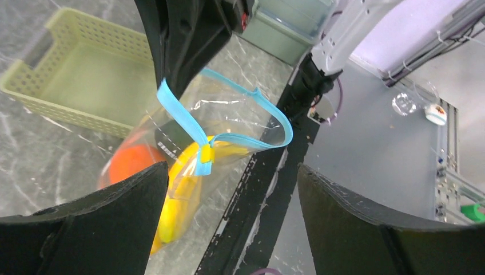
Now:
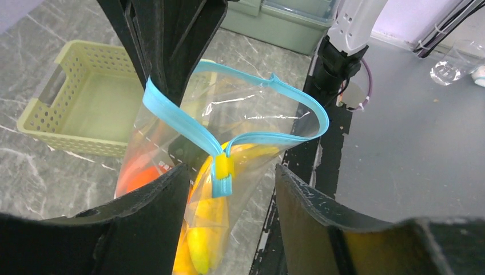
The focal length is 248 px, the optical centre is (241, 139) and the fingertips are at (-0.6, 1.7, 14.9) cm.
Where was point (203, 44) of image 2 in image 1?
[207, 59]
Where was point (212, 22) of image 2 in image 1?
[217, 44]
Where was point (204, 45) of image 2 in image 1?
[207, 60]
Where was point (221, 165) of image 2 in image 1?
[205, 152]
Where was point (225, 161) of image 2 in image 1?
[209, 150]
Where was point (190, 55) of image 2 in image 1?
[195, 65]
